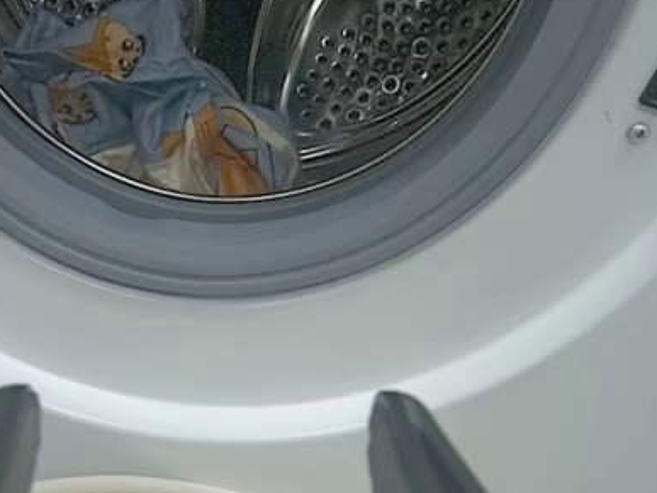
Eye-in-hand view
What's the camera depth reading for the spot at pixel (174, 396) (centimeters)? Digits only. 45.2
How far is the spot at pixel (387, 204) located from the spot at pixel (190, 456) (centimeters)? Digits only. 18.0
Distance of the spot at pixel (216, 209) from the lens (centimeters)? Digits only. 44.0
Let me know the depth of the spot at pixel (618, 458). Measure in centimeters. Digits only. 44.0
Please report the distance between the lens and the spot at pixel (299, 419). Measure in centimeters. Digits only. 44.6
Camera-to-spot at pixel (387, 204) range (centimeters)? Digits only. 39.1
